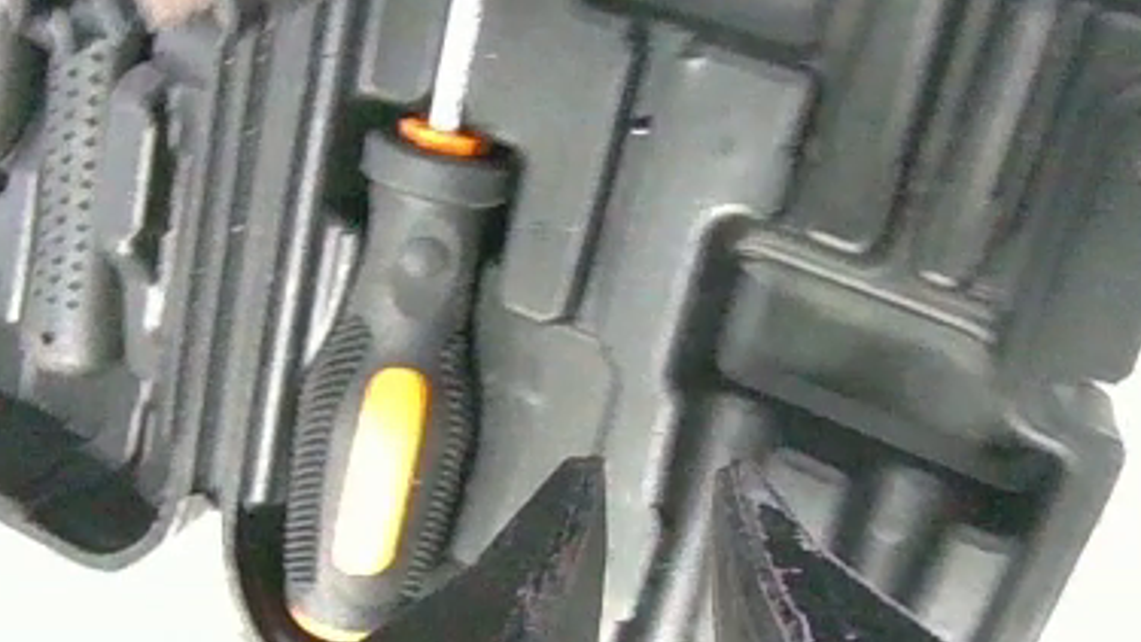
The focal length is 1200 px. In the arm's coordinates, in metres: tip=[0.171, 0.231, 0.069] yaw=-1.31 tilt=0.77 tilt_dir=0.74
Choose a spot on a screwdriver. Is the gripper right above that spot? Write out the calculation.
Screwdriver: at (384, 433)
Going straight down, the gripper lands at: (767, 407)
Error right in the image ≈ -0.064 m
Error up in the image ≈ -0.008 m
Image right, in the arm's axes = (cos(yaw), sin(yaw)) = (cos(-1.31), sin(-1.31)) = (0.258, -0.966)
Image up, in the arm's axes = (-sin(yaw), cos(yaw)) = (0.966, 0.258)
Move = error right · image right + error up · image up = -0.064 · (0.258, -0.966) + (-0.008) · (0.966, 0.258) = (-0.024, 0.060) m
Target = tip + move = (0.171, 0.231) + (-0.024, 0.060) = (0.147, 0.291) m
Distance to move = √((-0.024)² + 0.060²) = 0.065 m
Lined up (within 0.02 m)? 0.065 ≥ 0.02, so no
